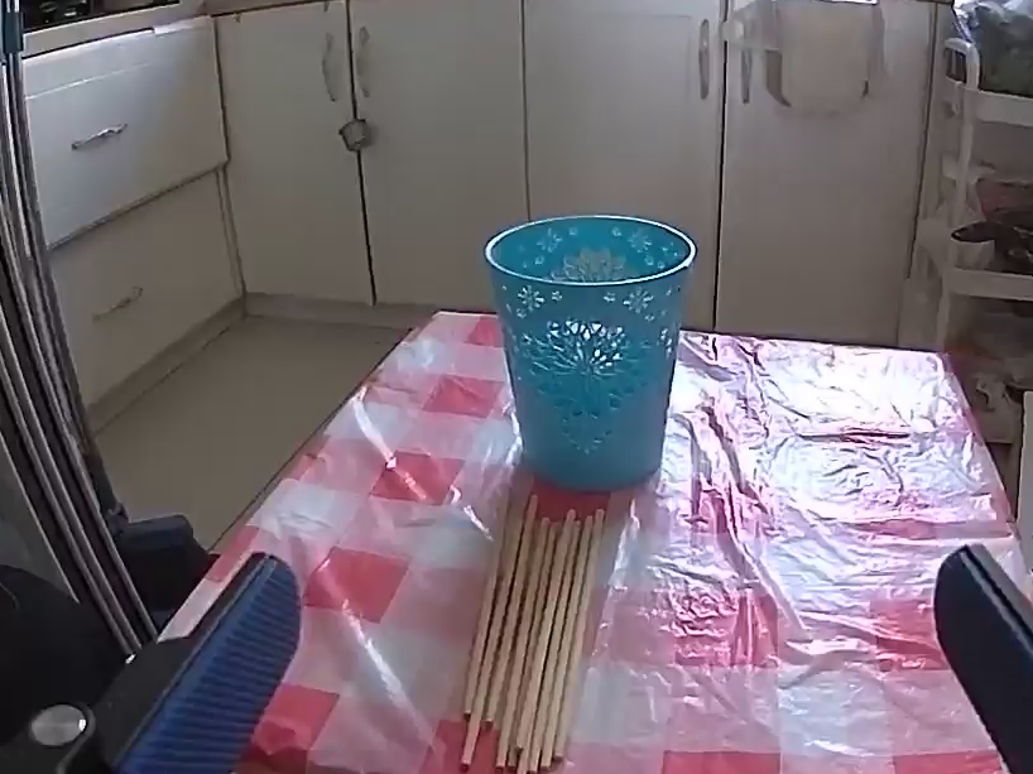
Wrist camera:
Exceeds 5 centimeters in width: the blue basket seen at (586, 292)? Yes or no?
Yes
